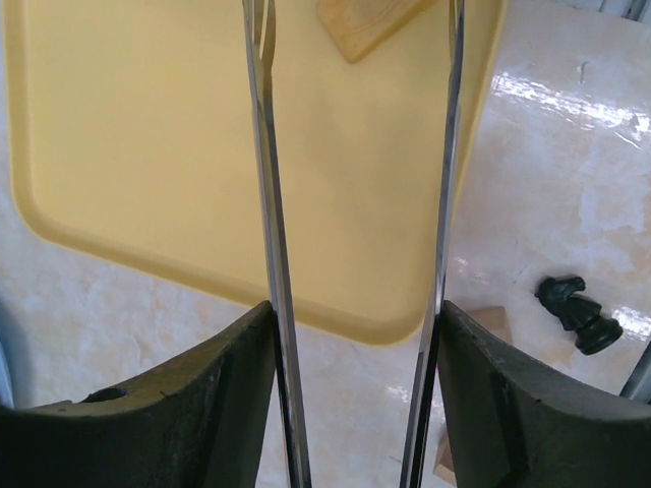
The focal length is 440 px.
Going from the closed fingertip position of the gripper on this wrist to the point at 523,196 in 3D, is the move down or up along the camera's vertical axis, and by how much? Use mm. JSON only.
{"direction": "up", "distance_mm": 46}

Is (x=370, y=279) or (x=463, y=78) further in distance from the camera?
(x=370, y=279)

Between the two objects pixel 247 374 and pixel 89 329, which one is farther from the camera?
pixel 89 329

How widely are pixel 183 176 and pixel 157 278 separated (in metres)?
0.080

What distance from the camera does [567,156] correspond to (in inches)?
8.28

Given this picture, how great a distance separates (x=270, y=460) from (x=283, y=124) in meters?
0.240

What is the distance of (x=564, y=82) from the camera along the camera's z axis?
0.204 metres

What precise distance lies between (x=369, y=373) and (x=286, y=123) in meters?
0.163

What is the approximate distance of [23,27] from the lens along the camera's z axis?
0.310 meters

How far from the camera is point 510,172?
0.730 ft

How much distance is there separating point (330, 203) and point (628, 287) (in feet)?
0.550

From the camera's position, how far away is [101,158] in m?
0.314

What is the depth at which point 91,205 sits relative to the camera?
12.87 inches

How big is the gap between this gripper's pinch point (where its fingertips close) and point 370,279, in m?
0.115

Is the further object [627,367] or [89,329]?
[89,329]

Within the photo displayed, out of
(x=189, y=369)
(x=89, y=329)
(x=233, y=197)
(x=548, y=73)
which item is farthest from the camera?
(x=89, y=329)

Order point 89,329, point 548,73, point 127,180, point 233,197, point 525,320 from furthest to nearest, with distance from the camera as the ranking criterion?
1. point 89,329
2. point 127,180
3. point 233,197
4. point 525,320
5. point 548,73

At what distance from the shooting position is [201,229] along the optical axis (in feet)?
0.976

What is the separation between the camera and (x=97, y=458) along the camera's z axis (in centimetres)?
5.2

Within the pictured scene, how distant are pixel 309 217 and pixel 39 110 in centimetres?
21.1

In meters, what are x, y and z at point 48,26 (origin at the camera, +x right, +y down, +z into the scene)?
(-0.179, -0.142, 0.303)

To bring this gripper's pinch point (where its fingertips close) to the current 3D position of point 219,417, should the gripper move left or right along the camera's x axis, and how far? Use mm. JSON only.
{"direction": "left", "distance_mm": 31}

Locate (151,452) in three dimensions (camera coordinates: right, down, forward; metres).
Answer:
(-0.023, 0.028, 0.060)

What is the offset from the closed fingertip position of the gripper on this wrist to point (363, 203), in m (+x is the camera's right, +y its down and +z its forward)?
(0.012, -0.045, 0.105)

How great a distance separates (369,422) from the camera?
0.289m

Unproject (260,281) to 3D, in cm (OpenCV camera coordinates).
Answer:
(-4.1, 2.4, 29.0)

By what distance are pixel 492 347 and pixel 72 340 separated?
1.211ft
